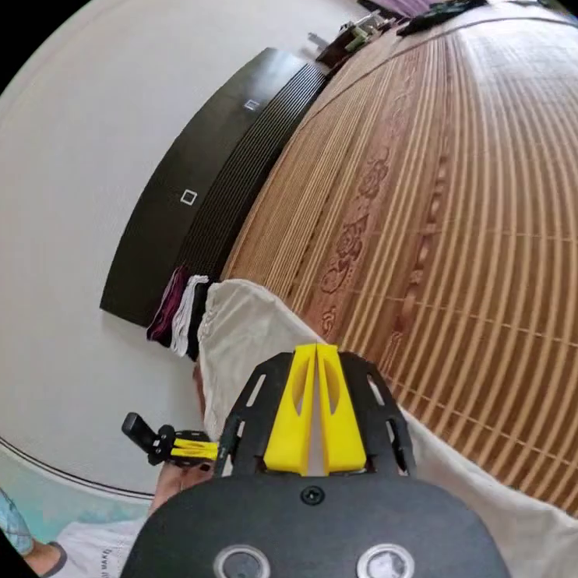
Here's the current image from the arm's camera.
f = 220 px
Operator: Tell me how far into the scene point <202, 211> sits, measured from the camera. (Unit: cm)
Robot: Somewhere near 201.8 cm.
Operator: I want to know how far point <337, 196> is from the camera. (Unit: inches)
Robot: About 22.2 in from the camera.
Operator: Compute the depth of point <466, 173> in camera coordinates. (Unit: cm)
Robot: I'd estimate 23.8 cm.
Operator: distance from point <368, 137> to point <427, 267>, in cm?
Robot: I get 51.3 cm.
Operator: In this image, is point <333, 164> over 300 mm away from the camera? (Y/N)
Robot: Y
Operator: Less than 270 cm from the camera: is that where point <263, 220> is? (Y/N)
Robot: Y
